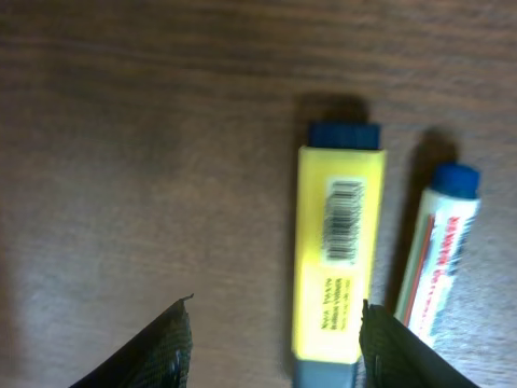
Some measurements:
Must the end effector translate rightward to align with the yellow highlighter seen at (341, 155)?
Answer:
yes
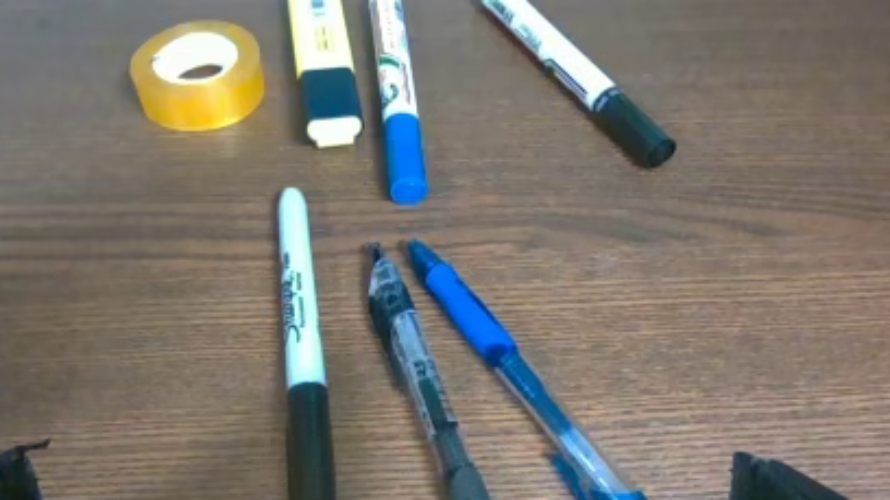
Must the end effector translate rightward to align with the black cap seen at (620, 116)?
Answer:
yes
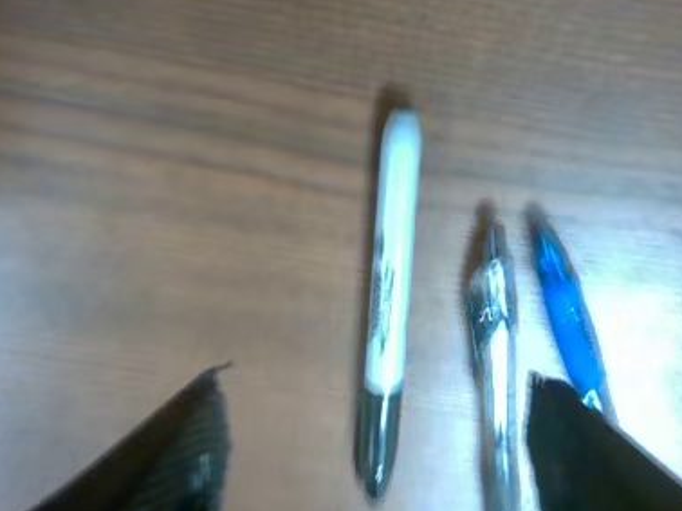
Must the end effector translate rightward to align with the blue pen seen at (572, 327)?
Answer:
yes
